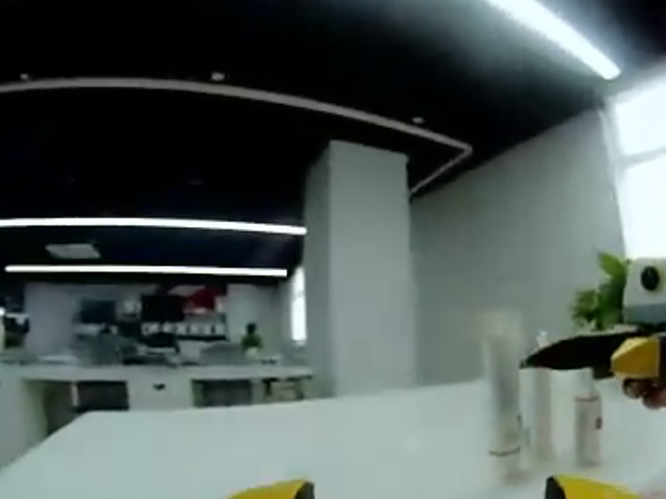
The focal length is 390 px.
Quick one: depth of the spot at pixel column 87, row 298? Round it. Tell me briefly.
Measured from the camera, the spot at pixel column 87, row 298 is 463 centimeters away.

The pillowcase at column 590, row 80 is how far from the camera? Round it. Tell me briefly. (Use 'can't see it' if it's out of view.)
can't see it

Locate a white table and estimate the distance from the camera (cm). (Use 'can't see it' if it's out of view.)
column 369, row 466, 45 centimeters

